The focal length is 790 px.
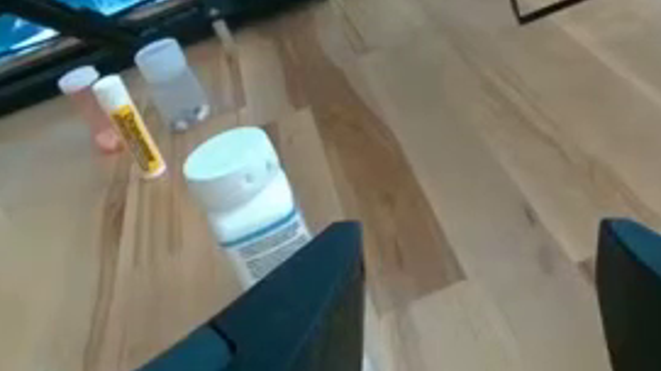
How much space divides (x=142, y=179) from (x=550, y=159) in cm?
27.9

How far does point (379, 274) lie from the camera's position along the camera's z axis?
384 millimetres

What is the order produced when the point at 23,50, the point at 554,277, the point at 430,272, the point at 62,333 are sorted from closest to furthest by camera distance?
the point at 554,277
the point at 430,272
the point at 62,333
the point at 23,50

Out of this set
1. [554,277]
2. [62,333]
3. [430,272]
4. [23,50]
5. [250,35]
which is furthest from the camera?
[23,50]

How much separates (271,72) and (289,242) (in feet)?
0.97

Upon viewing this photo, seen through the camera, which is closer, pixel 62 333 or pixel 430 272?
pixel 430 272

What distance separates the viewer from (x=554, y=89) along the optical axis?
46.5cm

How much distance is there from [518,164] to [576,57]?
4.47 inches

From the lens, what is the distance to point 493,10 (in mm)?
580

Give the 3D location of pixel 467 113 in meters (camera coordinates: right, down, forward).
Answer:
(0.084, -0.044, 0.475)

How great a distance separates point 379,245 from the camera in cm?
40.1

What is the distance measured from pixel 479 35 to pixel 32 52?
1.550ft

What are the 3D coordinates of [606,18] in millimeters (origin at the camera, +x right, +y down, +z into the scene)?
(188, -113, 514)

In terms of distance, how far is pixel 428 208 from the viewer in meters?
0.41

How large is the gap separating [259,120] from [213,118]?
47 mm

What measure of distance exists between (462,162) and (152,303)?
180mm

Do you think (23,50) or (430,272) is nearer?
(430,272)

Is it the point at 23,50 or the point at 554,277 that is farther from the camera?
the point at 23,50

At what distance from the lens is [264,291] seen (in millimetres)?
85

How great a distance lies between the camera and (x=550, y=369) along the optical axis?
0.997 ft

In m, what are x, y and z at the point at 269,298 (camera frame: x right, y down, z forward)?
(-0.006, 0.011, 0.082)

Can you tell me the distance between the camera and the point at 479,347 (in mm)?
325

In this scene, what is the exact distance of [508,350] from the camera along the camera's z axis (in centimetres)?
31.9
